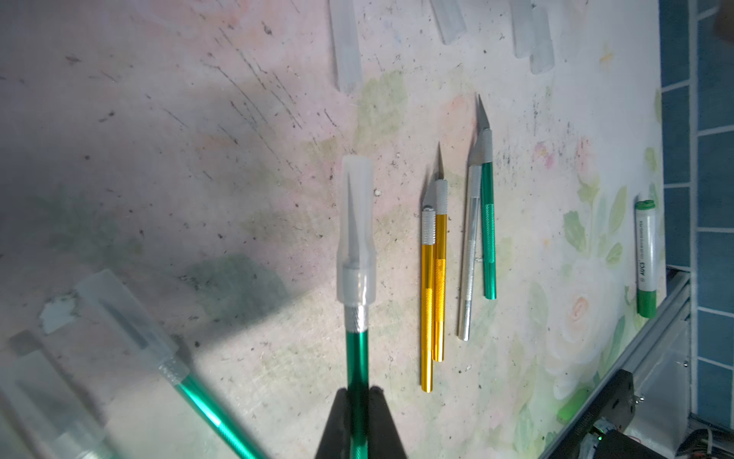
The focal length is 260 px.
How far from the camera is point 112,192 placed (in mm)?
96

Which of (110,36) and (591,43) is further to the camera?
(591,43)

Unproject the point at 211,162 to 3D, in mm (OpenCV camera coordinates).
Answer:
(-63, -32, 109)

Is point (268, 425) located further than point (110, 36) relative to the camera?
Yes

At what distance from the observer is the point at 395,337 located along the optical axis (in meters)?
0.162

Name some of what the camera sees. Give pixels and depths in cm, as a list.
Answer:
- green knife (356, 357): 8.2 cm

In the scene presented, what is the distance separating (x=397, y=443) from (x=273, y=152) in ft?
0.372

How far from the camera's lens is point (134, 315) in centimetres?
10.2

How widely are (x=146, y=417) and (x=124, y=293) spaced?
5.1cm

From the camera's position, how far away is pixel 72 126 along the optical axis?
0.090m

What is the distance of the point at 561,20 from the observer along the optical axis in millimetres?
199

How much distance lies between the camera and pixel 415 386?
17.4 centimetres

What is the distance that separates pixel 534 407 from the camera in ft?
0.788

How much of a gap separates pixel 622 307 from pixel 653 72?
0.788ft

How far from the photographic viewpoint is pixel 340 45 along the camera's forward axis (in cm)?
12.7

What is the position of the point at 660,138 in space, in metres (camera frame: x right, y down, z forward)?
(0.346, -0.114, 0.296)

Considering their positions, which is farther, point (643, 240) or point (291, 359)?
point (643, 240)

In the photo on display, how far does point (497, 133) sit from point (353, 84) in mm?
113
